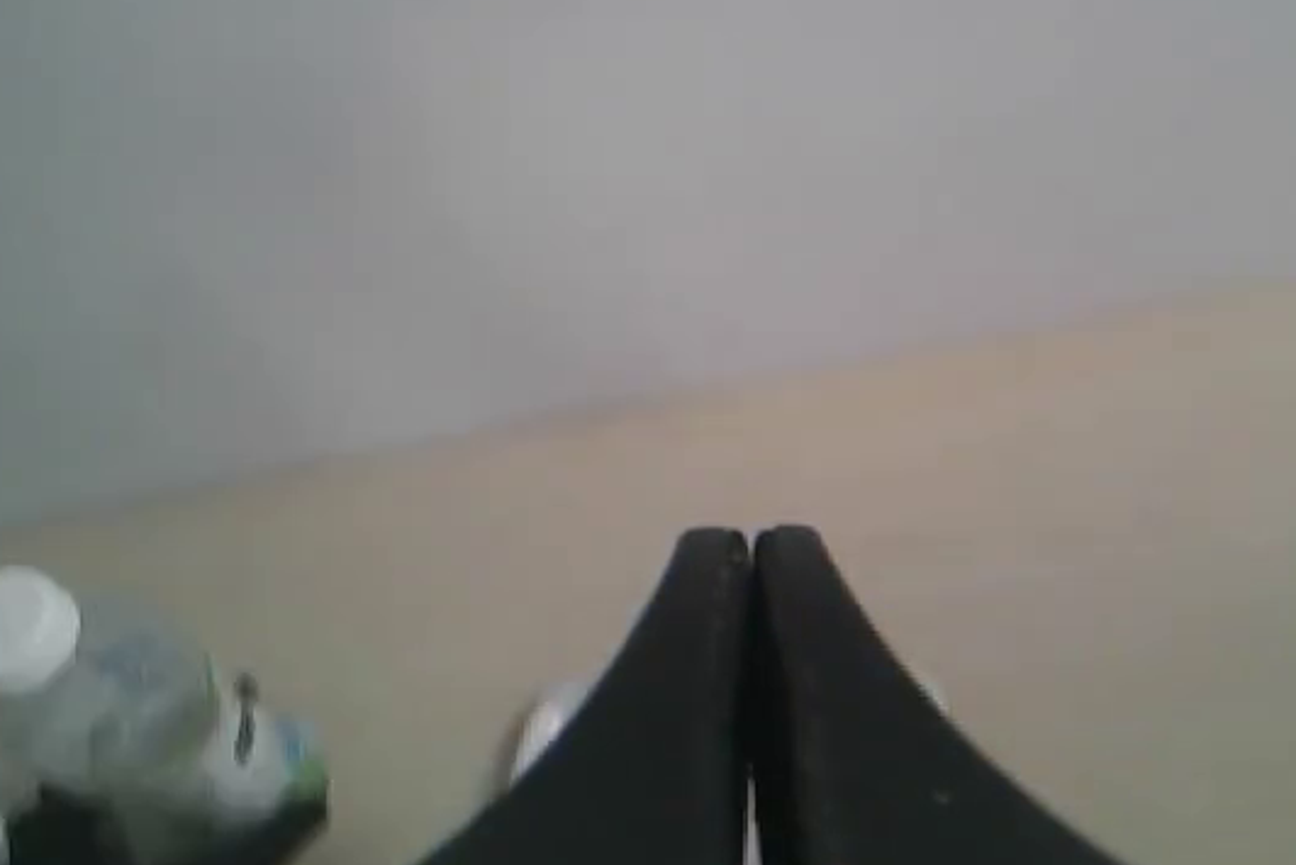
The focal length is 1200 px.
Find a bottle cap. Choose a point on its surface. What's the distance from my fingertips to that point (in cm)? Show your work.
Where the fingertips would meet: pixel (755, 622), depth ≈ 12.0 cm
Bottle cap: pixel (20, 612), depth ≈ 38.8 cm
Forward = object depth - fingertip depth = 38.8 - 12.0 = 26.8 cm
Right of the fingertips ≈ -23.2 cm
Down from the fingertips ≈ 7.1 cm
Straight-line distance = sqrt(forward^2 + right^2 + down^2) = sqrt(26.8^2 + (-23.2)^2 + 7.1^2) = 36.2 cm
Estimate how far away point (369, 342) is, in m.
0.672
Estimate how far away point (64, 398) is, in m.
0.705
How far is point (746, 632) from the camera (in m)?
0.097
